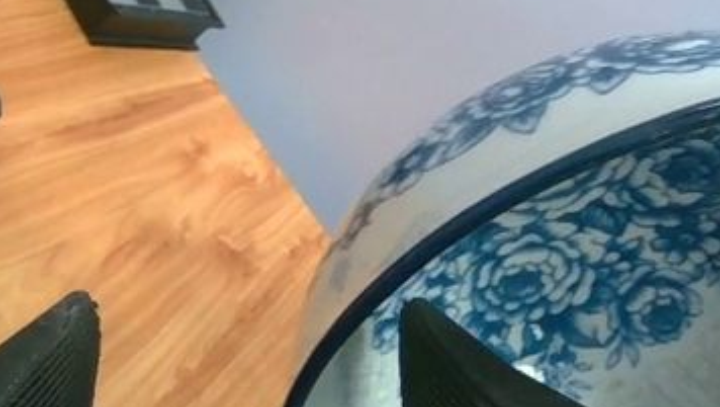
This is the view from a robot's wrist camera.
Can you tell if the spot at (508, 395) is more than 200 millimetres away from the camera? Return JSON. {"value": false}
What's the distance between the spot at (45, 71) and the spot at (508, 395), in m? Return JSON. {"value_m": 0.585}
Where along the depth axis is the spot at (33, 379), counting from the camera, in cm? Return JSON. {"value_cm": 10.1}
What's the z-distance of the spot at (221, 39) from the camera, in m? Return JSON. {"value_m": 0.861}
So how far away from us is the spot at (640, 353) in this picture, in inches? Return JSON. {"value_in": 6.9}
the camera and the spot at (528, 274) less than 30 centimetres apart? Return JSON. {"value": true}
